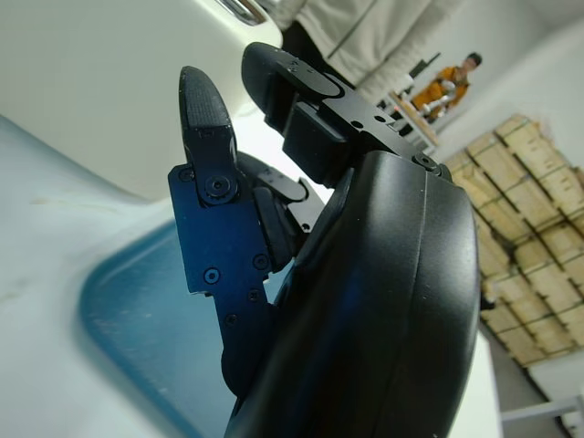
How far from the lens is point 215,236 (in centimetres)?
7.6

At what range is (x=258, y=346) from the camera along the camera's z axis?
7.0cm

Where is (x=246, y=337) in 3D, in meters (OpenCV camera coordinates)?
(-0.010, 0.031, 0.071)

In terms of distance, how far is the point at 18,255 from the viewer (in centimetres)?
16.8

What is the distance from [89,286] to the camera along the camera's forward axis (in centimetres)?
18.2

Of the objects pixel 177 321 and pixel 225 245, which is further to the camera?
pixel 177 321

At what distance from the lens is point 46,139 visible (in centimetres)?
20.4

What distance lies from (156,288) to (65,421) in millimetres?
88

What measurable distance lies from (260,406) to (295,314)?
0.77 inches

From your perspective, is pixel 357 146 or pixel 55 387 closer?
pixel 357 146

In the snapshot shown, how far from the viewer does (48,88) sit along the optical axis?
182 mm

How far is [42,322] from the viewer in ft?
0.52

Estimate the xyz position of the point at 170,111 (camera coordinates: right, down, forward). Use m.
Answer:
(-0.077, -0.070, 0.185)

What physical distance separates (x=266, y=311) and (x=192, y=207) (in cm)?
3.5

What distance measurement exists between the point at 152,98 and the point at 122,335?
0.16 metres

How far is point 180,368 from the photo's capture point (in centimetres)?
19.1

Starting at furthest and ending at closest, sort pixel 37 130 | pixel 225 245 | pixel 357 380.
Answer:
pixel 37 130
pixel 225 245
pixel 357 380

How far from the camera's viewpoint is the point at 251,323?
7.2 centimetres

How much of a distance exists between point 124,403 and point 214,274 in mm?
152

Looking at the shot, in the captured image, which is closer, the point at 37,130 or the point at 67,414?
the point at 67,414

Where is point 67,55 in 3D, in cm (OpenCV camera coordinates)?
(-13.5, -10.0, 16.8)

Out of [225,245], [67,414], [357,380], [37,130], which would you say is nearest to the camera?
[357,380]

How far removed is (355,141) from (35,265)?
0.20m
